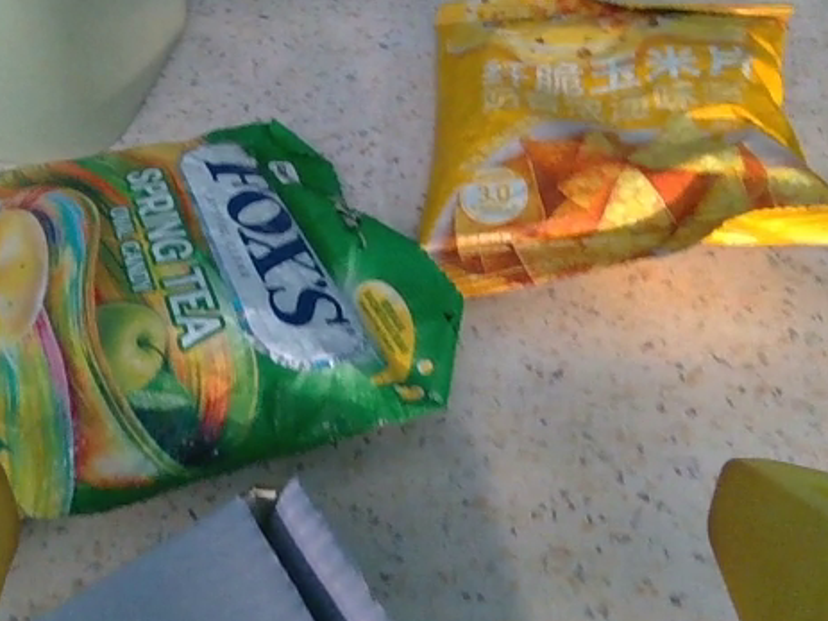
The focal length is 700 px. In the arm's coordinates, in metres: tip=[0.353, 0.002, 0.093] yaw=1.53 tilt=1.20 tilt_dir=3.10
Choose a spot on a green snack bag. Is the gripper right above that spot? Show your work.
Green snack bag: at (124, 326)
Where the gripper would land: (356, 607)
Gap right in the picture: about -0.054 m
Gap up in the picture: about 0.059 m
Picture right, in the arm's axes = (cos(yaw), sin(yaw)) = (cos(1.53), sin(1.53)) = (0.041, 0.999)
Picture up, in the arm's axes = (-sin(yaw), cos(yaw)) = (-0.999, 0.041)
Move = gap right * picture right + gap up * picture up = -0.054 * (0.041, 0.999) + 0.059 * (-0.999, 0.041) = (-0.061, -0.052) m
New position = tip + move = (0.353, 0.002) + (-0.061, -0.052) = (0.292, -0.050) m
Length of the move = sqrt((-0.061)^2 + (-0.052)^2) = 0.080 m
Lined up (within 0.02 m)? 0.080 >= 0.02, so no
